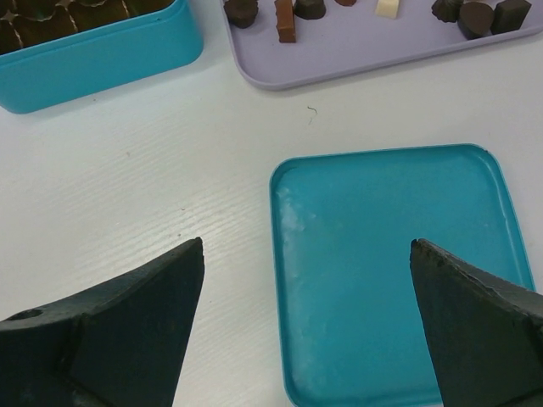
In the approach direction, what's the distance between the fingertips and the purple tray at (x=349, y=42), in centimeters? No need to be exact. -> About 24 cm.
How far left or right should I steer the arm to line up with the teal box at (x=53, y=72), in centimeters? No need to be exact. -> Left by 20 cm.
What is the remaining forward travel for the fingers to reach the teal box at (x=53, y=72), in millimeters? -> About 179 mm.
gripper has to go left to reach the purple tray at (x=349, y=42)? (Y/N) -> N.
